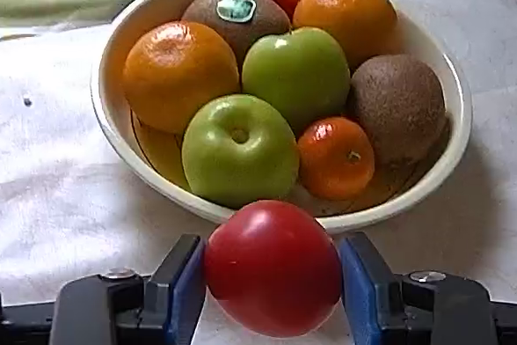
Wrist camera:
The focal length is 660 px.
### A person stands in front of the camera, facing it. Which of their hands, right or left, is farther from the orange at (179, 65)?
left

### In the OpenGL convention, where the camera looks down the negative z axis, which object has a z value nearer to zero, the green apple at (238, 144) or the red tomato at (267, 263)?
the red tomato

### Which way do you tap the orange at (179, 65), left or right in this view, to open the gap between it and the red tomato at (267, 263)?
left

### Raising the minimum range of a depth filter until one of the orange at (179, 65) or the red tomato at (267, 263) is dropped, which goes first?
the red tomato

